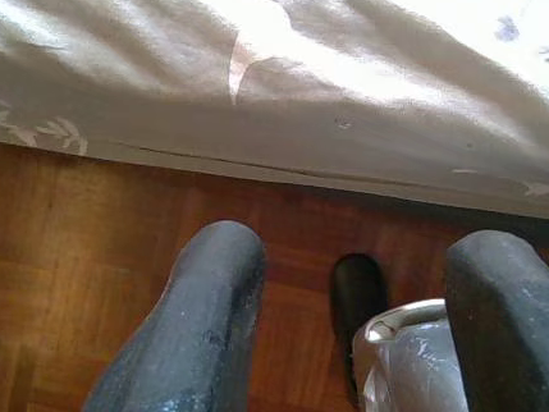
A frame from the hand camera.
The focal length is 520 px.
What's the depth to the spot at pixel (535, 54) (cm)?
About 21.2 cm.
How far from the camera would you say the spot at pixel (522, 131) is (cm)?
About 22.9 cm.
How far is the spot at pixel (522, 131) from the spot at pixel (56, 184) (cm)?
About 62.2 cm.
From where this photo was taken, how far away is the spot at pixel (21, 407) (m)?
About 0.716 m.
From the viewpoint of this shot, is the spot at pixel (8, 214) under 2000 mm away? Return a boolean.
True
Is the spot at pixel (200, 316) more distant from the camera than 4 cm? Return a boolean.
True
